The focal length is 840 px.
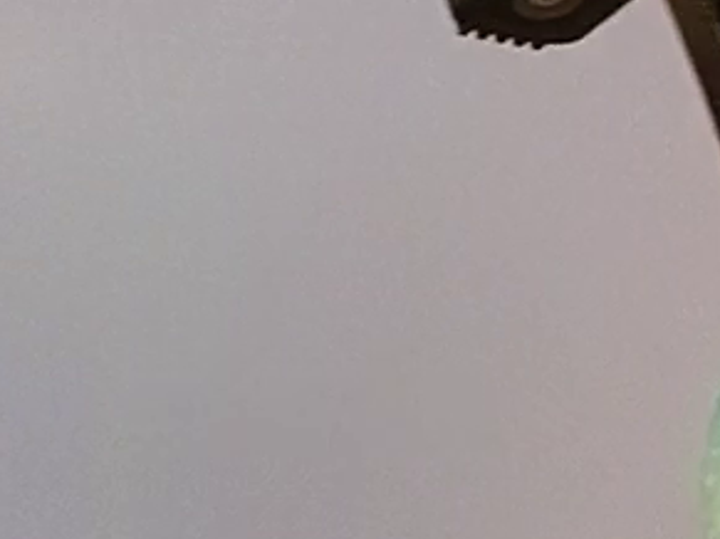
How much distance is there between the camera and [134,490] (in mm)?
625

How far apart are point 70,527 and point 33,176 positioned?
0.285 metres

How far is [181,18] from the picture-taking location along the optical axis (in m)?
0.612

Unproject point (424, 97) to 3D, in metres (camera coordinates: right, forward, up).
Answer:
(0.045, 0.592, 0.124)

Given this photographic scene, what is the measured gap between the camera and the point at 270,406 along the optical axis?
61.0 cm

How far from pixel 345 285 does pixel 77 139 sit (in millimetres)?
239

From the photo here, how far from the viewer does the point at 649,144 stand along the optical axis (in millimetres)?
573

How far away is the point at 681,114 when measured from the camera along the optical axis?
1.867ft

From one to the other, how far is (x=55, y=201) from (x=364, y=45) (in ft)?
0.869

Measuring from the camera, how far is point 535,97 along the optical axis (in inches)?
22.93

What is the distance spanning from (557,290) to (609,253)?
0.152 feet

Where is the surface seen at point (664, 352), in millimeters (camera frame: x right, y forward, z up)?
(219, 573, -56)

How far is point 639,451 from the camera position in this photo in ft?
1.890

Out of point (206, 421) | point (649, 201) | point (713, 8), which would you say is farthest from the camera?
point (206, 421)

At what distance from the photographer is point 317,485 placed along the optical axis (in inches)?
23.89

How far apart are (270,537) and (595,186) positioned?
1.168 feet

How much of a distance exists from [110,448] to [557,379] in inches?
13.69

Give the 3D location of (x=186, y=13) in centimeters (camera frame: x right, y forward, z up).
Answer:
(-13.1, 61.2, 19.7)

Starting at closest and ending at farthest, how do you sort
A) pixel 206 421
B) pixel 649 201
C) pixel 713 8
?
pixel 713 8
pixel 649 201
pixel 206 421

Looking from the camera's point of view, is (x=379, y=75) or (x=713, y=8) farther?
(x=379, y=75)

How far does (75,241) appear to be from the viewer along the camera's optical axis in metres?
0.626
